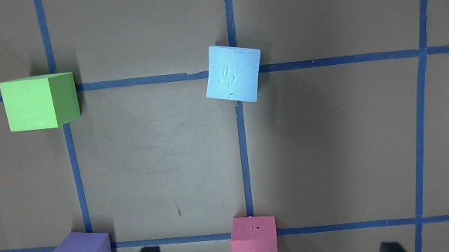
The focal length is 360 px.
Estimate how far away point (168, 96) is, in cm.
47.6
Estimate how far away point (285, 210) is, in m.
0.51
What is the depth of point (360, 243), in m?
0.52
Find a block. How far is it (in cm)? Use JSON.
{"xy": [39, 102], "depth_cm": 41.9}
